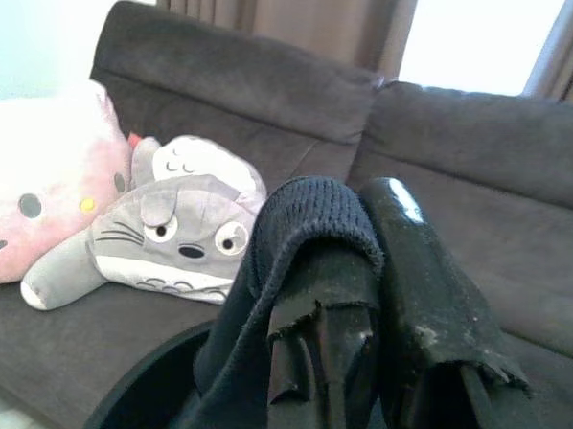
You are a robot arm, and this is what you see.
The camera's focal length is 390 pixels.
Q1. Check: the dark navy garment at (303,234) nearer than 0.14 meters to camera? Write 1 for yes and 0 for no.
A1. 1

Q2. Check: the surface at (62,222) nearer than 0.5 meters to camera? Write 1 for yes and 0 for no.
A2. 0

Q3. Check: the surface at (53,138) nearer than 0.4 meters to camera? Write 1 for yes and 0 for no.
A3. 0

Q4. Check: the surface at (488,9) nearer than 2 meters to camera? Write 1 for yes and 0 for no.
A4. 1

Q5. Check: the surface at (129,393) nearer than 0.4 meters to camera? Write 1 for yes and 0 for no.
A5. 1

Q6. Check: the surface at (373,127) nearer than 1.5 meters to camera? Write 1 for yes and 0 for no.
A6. 1

